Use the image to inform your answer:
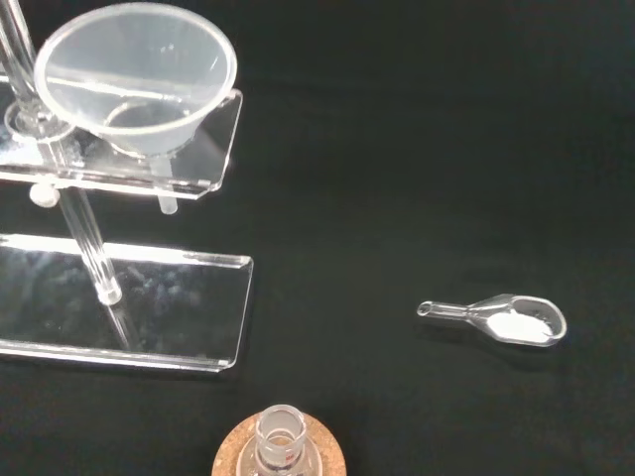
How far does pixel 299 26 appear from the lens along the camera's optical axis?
2.263ft

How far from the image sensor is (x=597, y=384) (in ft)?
1.425

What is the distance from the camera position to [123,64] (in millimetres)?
311

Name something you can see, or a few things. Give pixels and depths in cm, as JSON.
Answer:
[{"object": "funnel", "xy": [133, 74], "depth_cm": 31.4}]

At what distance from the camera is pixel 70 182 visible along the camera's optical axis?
0.985ft

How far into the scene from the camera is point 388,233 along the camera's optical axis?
0.508m

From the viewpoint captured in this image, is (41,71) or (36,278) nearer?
(41,71)

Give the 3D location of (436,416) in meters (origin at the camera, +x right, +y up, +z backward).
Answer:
(0.078, -0.121, -0.412)

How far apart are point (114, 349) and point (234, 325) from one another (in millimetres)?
84

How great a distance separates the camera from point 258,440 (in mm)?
311

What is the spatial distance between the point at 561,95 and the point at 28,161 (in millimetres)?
533

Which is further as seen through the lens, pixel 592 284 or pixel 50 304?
pixel 592 284

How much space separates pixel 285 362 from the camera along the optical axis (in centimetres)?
42.9

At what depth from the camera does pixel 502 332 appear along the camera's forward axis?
44.8cm

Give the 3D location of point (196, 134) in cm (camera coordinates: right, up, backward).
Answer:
(-6.3, 5.4, -31.1)

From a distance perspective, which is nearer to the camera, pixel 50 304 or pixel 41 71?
pixel 41 71

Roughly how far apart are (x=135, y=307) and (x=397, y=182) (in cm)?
24.9
